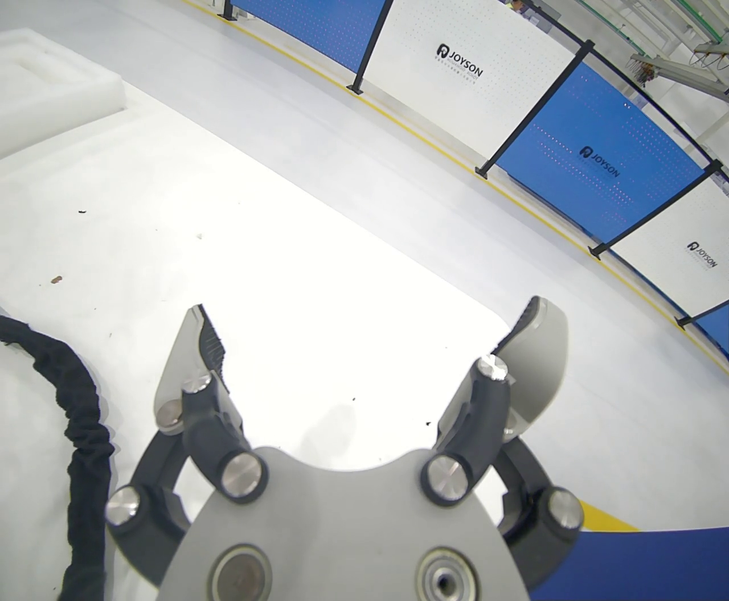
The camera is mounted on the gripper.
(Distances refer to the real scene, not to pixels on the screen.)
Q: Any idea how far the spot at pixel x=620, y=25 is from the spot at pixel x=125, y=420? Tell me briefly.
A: About 4.797 metres apart.
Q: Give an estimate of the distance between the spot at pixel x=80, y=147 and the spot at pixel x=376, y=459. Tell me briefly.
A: Estimated: 0.507 metres.
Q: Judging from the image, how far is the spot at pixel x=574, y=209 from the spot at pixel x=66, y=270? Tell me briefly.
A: About 3.303 metres apart.
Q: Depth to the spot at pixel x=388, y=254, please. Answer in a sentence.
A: The camera is 0.442 metres from the spot at pixel x=388, y=254.
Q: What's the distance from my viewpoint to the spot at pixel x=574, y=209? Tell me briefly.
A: Roughly 2.467 metres.
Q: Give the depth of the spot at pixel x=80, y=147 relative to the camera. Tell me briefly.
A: Roughly 0.325 metres.
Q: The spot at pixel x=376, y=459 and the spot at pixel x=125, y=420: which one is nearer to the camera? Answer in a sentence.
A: That would be the spot at pixel x=125, y=420.
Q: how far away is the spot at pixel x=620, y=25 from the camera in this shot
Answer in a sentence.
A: That's 2.484 metres.
